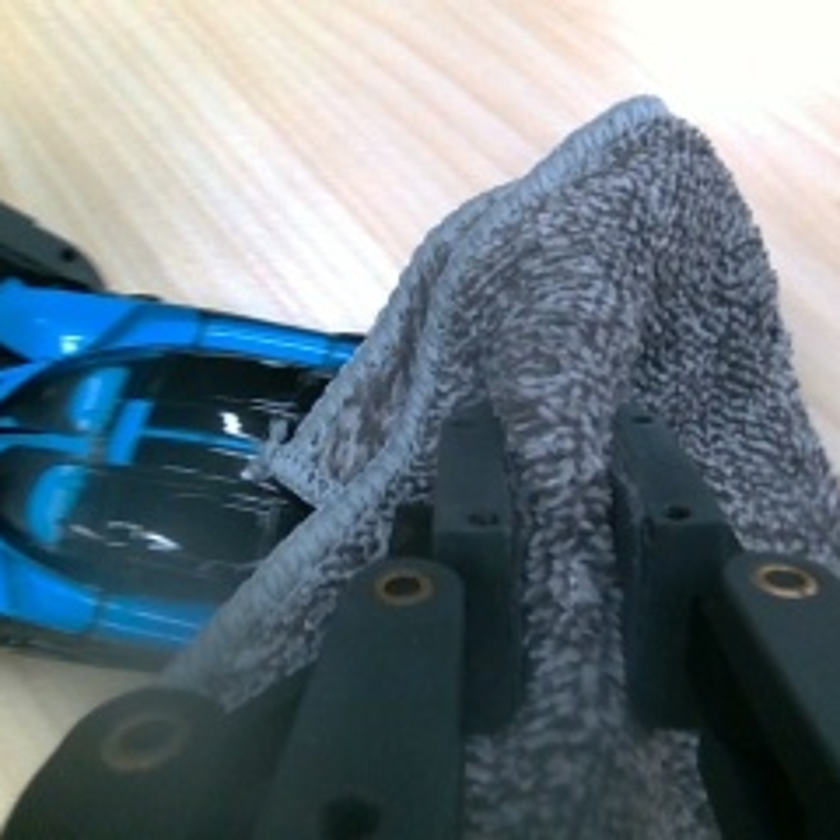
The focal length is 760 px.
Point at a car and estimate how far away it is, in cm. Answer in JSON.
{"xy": [50, 516], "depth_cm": 12.5}
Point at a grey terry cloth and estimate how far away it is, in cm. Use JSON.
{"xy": [586, 299], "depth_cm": 8.7}
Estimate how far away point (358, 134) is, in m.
0.197
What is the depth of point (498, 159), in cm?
19.6
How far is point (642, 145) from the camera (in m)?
0.098
